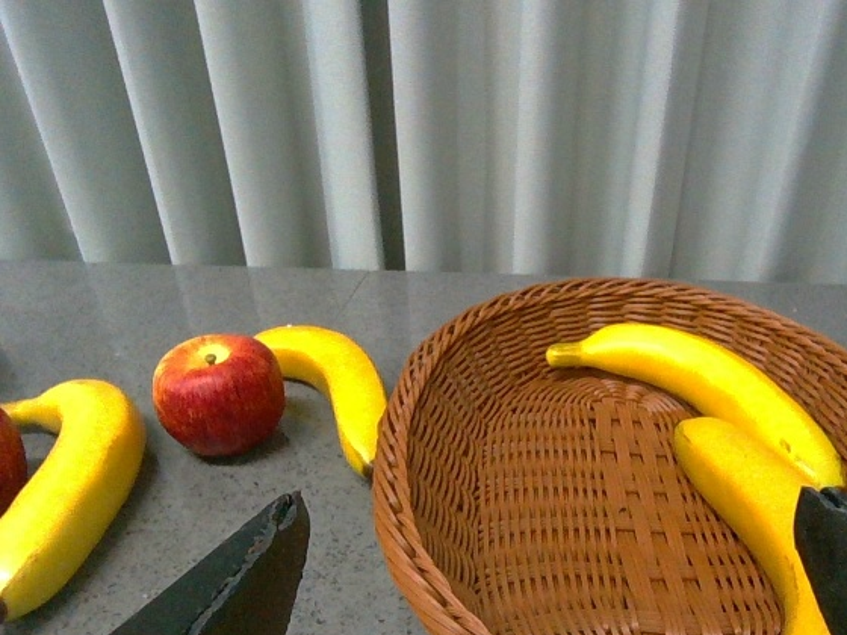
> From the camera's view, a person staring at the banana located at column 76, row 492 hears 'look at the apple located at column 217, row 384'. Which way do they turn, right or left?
Right.
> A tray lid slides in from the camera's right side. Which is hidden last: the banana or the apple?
The banana.
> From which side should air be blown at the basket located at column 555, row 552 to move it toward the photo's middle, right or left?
Right.
